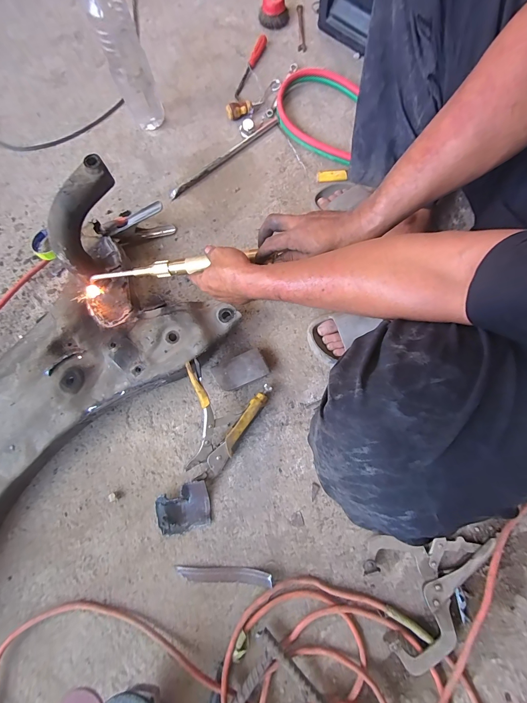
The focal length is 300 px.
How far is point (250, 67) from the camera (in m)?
0.76
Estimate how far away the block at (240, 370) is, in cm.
60.0
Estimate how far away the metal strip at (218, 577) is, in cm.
52.2
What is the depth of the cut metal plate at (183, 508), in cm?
54.8
